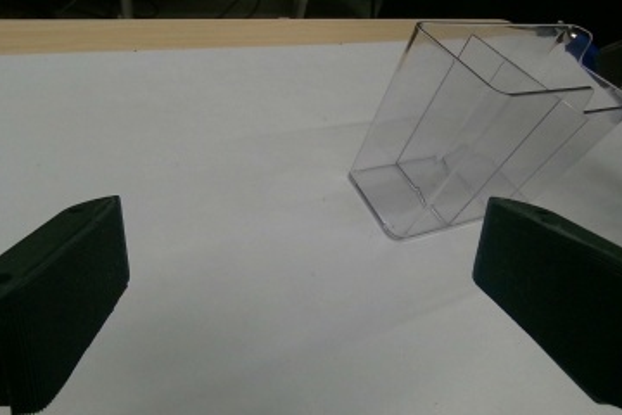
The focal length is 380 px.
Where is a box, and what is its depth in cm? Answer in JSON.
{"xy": [470, 130], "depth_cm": 16.4}
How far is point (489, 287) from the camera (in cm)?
9.5
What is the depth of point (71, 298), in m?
0.07
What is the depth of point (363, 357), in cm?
17.4
